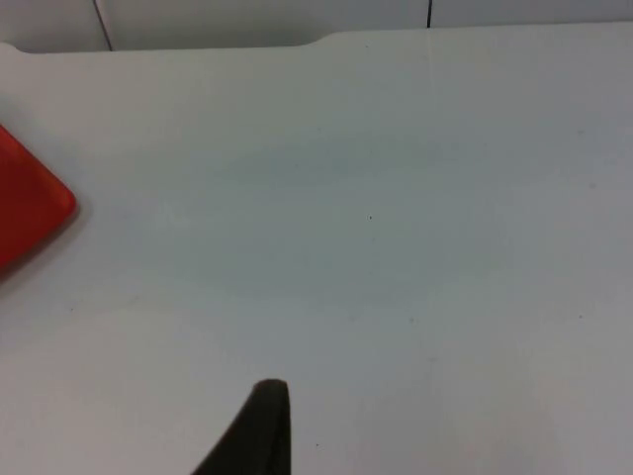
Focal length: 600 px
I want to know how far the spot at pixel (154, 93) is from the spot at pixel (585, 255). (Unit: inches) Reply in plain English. Between the spot at pixel (154, 93) and the spot at pixel (585, 255), the distance is 18.5 inches.
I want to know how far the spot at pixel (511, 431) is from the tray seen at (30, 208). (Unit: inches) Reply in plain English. Between the spot at pixel (511, 431) and the tray seen at (30, 208), the distance is 17.8 inches.
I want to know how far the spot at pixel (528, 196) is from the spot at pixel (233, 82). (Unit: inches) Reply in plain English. Between the spot at pixel (528, 196) and the spot at pixel (233, 82), the distance is 13.5 inches.
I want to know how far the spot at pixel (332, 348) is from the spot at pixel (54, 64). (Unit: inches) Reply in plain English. Between the spot at pixel (332, 348) and the spot at pixel (54, 64), the distance is 20.2 inches.
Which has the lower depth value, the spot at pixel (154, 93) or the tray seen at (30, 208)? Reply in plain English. Looking at the spot at pixel (154, 93) and the tray seen at (30, 208), the camera sits closer to the tray seen at (30, 208).
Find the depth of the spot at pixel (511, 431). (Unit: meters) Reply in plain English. In camera coordinates, the spot at pixel (511, 431) has a depth of 0.400 meters.
